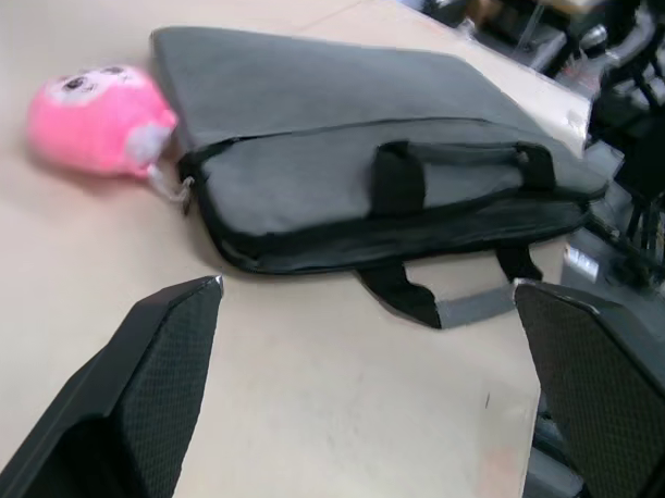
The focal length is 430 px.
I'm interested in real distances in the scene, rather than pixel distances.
Query: Give an estimate of the distance between the spot at (132, 124) and the spot at (587, 338).
Result: 0.272 meters
Query: Give an estimate of the distance between the spot at (554, 110) and the spot at (472, 111).
Result: 0.241 meters
Query: Give an estimate of the distance between the spot at (270, 262) and the spot at (479, 277).
Result: 0.159 meters
Query: Give me the range from the camera to the spot at (472, 111).
Result: 0.407 meters
Query: How far is the spot at (479, 277) from me, looking through this camera?
Result: 0.320 meters
Query: Which is further into the scene, the spot at (333, 456) or the spot at (270, 262)?
Result: the spot at (270, 262)
Query: Report the depth value at the spot at (132, 124).
Result: 0.265 meters
Query: For this image, determine the depth of the spot at (554, 110).
Result: 0.574 meters
